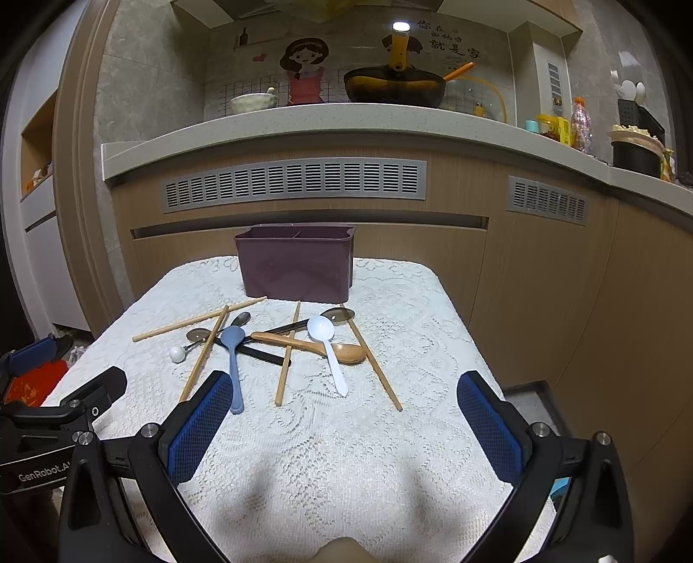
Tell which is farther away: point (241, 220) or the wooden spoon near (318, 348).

point (241, 220)

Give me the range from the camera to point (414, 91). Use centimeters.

51.9

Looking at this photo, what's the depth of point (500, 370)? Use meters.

0.703

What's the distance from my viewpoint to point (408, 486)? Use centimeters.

16.1

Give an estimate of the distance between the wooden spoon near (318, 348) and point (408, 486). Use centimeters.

18.7

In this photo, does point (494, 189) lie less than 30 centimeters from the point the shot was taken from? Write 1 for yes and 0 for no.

0

